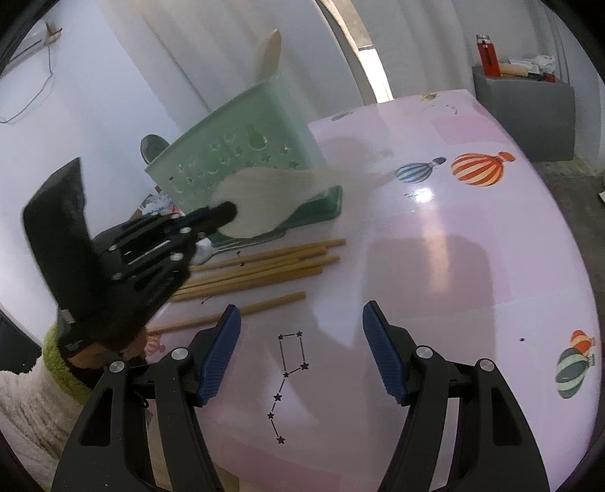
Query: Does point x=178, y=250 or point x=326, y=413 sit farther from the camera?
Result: Point x=178, y=250.
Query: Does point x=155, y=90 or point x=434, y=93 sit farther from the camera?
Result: Point x=155, y=90.
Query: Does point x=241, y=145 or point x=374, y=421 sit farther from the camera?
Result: Point x=241, y=145.
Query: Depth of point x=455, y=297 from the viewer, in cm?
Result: Approx. 11.6 centimeters.
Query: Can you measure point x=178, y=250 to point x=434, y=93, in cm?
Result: Approx. 51.9 centimeters.
